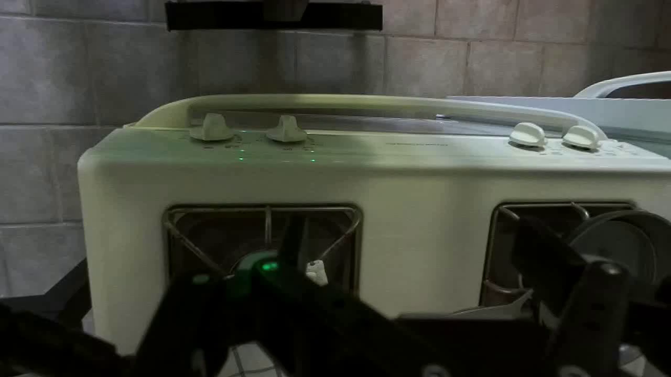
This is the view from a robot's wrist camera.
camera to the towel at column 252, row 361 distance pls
approx. 38.3 cm
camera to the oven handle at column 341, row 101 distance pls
approx. 55.0 cm
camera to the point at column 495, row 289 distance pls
approx. 50.1 cm
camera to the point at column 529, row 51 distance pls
approx. 140.4 cm
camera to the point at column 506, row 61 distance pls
approx. 139.6 cm
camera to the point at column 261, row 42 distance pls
approx. 122.2 cm
